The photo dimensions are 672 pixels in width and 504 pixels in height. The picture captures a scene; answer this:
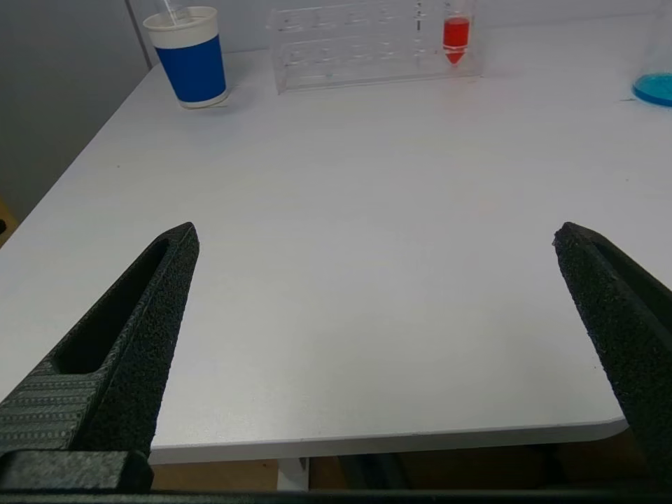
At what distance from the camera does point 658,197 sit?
1.057 ft

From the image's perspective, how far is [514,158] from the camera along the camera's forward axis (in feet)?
1.25

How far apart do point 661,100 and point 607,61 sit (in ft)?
0.39

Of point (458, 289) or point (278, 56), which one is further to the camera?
point (278, 56)

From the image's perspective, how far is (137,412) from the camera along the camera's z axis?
0.280 ft

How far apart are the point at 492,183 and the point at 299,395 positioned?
229 millimetres

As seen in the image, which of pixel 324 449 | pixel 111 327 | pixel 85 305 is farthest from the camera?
pixel 85 305

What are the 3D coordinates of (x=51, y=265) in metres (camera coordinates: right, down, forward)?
(-0.211, 0.010, 0.335)

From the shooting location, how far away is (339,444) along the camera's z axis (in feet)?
0.71

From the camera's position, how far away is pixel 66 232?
0.37m

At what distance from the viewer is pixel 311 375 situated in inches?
9.55

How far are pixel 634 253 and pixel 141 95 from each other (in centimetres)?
57.4

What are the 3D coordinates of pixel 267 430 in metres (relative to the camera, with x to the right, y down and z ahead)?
(-0.033, 0.087, 0.222)

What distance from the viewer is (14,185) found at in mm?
906

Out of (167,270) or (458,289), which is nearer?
(167,270)

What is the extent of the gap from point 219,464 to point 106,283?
150mm

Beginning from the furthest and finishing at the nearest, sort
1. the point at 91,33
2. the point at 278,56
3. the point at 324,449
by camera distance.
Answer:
the point at 91,33
the point at 278,56
the point at 324,449

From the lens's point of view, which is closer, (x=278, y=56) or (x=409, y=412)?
(x=409, y=412)

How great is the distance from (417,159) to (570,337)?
8.06 inches

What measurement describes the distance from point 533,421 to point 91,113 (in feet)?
2.71

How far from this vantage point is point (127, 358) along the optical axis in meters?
0.08

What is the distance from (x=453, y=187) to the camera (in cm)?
35.7

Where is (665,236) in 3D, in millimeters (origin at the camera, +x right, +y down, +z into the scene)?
(217, -10, 292)
